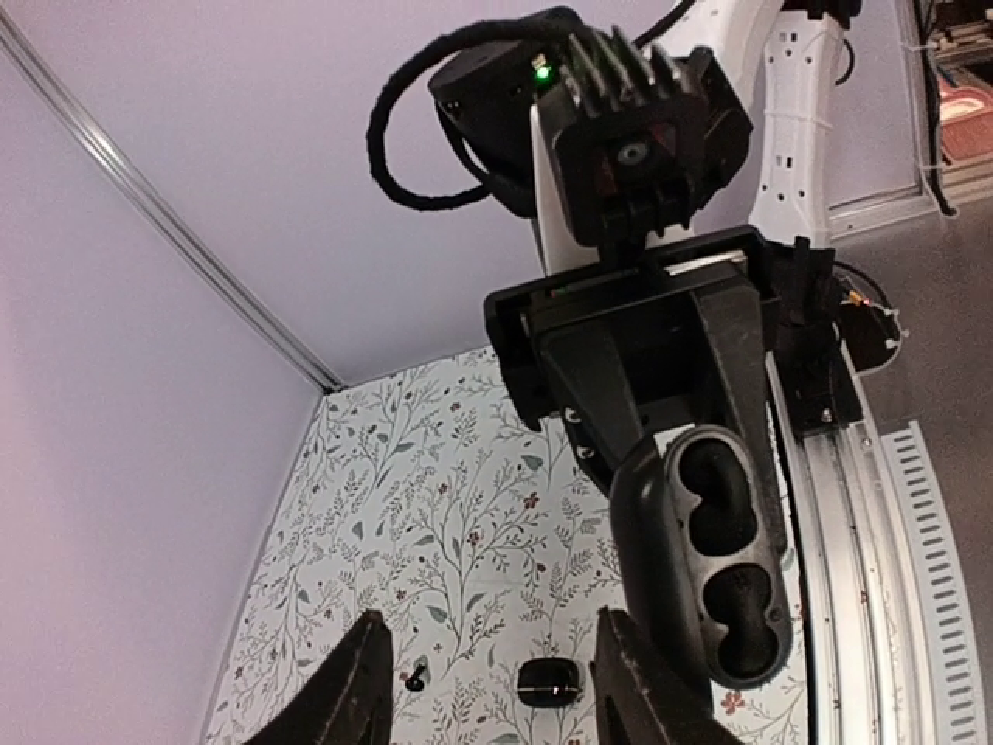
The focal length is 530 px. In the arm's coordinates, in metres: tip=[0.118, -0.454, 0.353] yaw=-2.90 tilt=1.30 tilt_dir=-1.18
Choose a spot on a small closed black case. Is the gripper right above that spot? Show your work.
Small closed black case: pixel (550, 680)
Spot straight below the gripper: (714, 736)
Error right in the image: about -0.122 m
Error up in the image: about 0.068 m
Image right, in the arm's axes = (cos(yaw), sin(yaw)) = (cos(-2.90), sin(-2.90)) = (-0.971, -0.239)
Image up, in the arm's axes = (-sin(yaw), cos(yaw)) = (0.239, -0.971)
Move = error right * image right + error up * image up = -0.122 * (-0.971, -0.239) + 0.068 * (0.239, -0.971) = (0.135, -0.037) m
Target = tip + move = (0.118, -0.454) + (0.135, -0.037) = (0.253, -0.491) m
Distance to move = sqrt(0.135^2 + (-0.037)^2) = 0.140 m
Lined up (within 0.02 m)? 0.140 >= 0.02, so no
